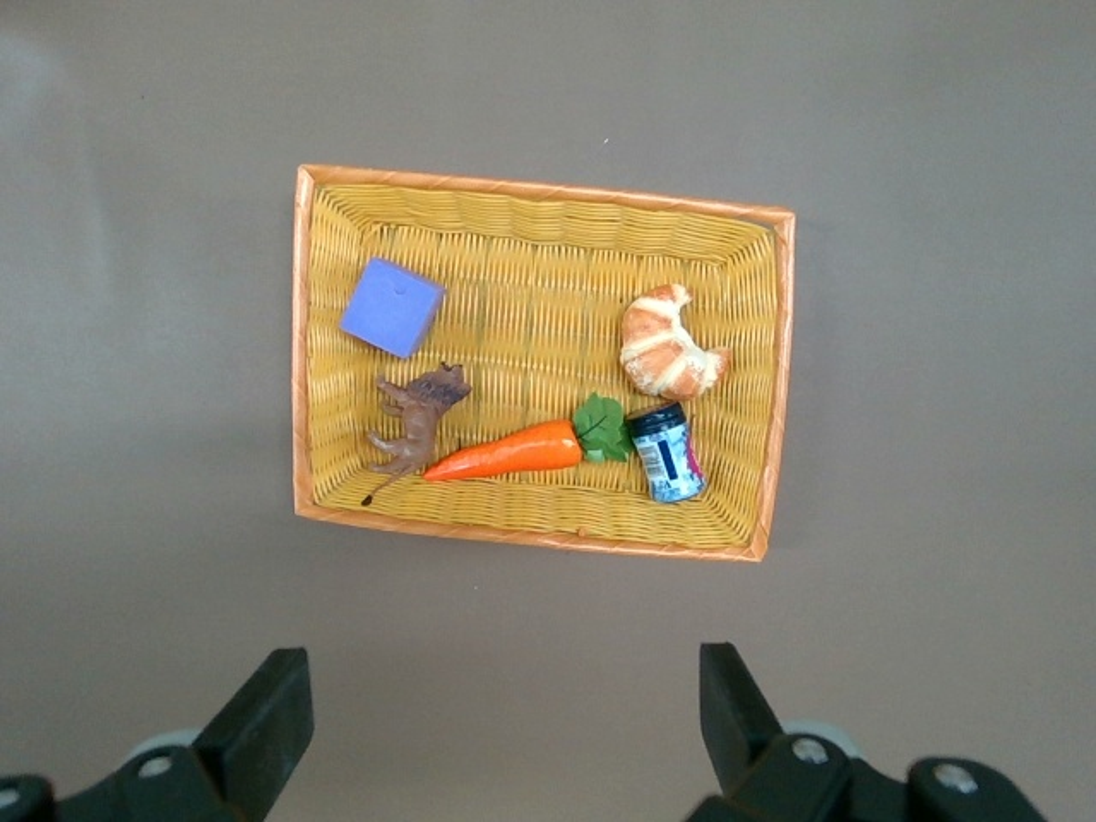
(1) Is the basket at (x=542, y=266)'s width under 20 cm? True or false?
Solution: False.
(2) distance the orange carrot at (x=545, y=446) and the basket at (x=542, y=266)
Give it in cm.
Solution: 15.7 cm.
